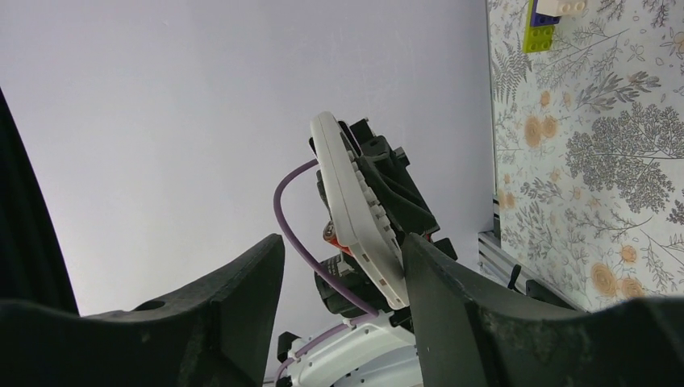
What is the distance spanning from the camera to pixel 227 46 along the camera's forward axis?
26.25 inches

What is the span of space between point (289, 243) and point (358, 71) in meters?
0.384

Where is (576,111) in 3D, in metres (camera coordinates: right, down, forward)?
(0.274, -0.102, 0.410)

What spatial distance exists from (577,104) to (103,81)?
2.603 ft

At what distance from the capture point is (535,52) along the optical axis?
0.475 meters

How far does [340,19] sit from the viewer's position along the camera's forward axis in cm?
66.7

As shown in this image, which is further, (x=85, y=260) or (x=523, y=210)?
(x=85, y=260)

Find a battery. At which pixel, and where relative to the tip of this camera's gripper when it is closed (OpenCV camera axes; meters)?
[331, 235], offset (-0.005, -0.002, -0.002)

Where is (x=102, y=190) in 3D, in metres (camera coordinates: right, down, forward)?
(-0.500, -0.014, 0.713)

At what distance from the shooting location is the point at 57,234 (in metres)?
0.729

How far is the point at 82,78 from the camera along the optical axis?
66.4cm

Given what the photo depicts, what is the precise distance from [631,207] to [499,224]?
1.133ft

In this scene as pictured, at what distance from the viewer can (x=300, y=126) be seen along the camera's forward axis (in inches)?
27.81

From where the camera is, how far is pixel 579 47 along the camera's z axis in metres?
0.390

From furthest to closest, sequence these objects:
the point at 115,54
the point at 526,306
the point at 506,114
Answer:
1. the point at 115,54
2. the point at 506,114
3. the point at 526,306

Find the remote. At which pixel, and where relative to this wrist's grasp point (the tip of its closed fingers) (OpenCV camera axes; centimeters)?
(359, 205), offset (0.7, -1.5, -0.4)

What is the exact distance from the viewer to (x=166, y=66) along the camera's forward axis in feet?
2.192

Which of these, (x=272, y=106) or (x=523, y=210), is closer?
(x=523, y=210)

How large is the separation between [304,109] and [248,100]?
111 mm
